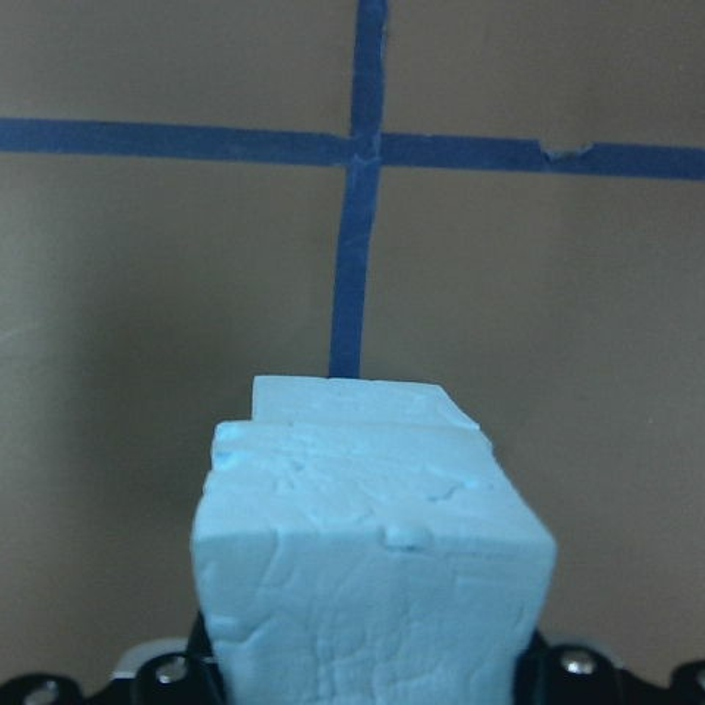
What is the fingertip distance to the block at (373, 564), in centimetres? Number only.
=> 4.8
